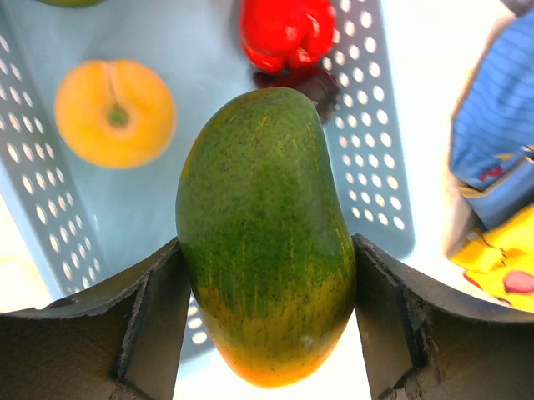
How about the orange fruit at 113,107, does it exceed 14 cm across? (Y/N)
N
